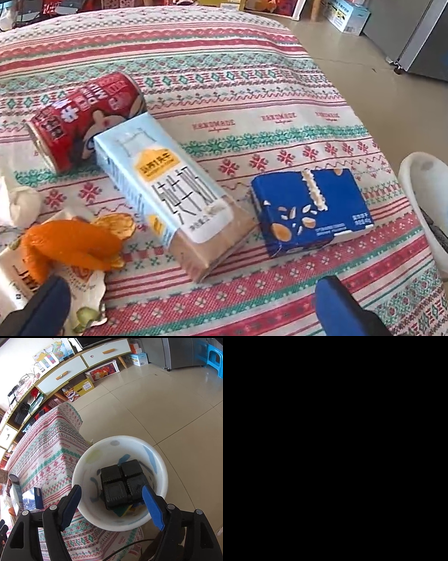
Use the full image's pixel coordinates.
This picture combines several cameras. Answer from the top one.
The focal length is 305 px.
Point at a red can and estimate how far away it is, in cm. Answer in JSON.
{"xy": [86, 121], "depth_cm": 20.1}
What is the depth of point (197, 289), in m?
0.195
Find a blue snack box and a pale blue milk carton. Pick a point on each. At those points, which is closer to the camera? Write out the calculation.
Blue snack box: pixel (308, 210), depth ≈ 21.0 cm
Pale blue milk carton: pixel (165, 190), depth ≈ 18.6 cm
Depths: 18.6 < 21.0
Closer: pale blue milk carton
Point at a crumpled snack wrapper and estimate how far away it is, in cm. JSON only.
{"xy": [28, 283], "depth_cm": 16.5}
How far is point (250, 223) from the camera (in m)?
0.187
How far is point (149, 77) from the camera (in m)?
0.294
